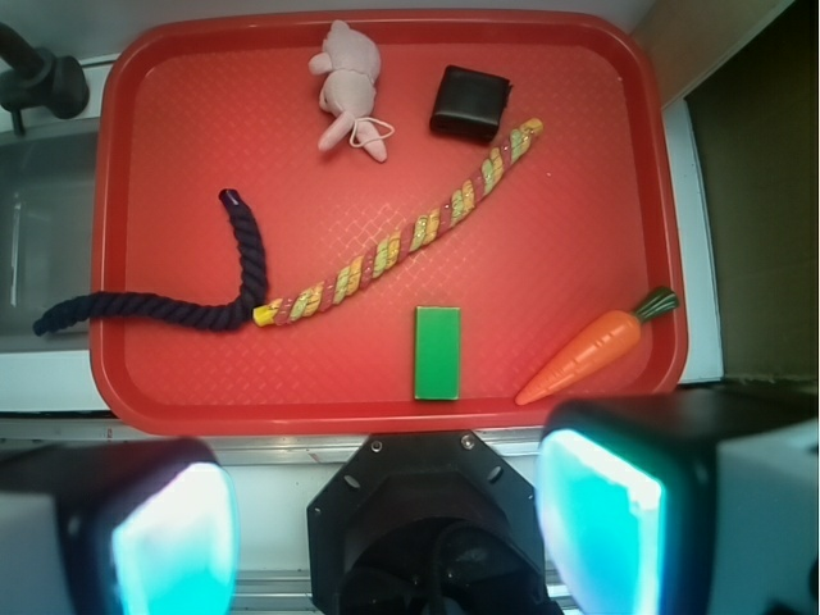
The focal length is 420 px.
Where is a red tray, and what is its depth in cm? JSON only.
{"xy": [128, 154], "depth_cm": 30.1}
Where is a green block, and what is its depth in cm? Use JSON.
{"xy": [438, 352], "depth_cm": 27.9}
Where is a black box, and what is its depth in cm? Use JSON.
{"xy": [470, 104], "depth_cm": 28.7}
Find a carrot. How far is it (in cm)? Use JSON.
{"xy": [592, 350], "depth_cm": 26.9}
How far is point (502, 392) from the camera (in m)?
0.292
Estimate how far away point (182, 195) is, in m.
0.301
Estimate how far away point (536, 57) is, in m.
0.314
